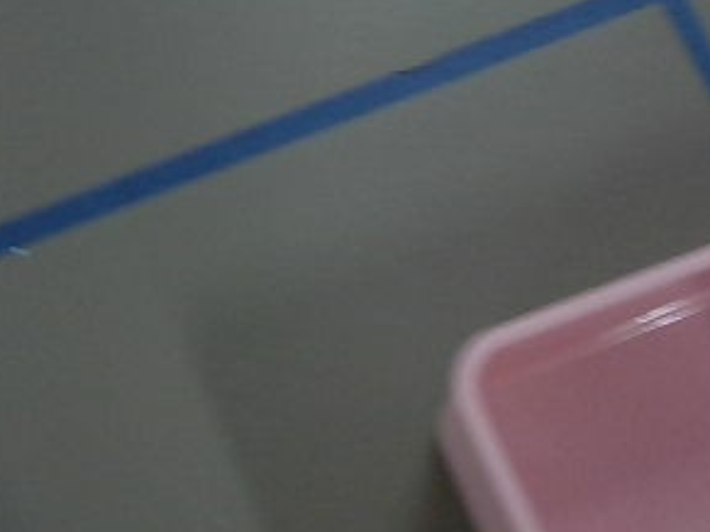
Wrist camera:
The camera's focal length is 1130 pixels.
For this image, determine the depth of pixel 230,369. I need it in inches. 14.7in
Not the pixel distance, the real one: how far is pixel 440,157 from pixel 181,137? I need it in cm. 8.9cm
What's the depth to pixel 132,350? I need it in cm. 37.3cm
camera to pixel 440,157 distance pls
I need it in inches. 15.3in
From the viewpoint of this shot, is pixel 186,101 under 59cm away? yes
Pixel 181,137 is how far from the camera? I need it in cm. 38.6cm
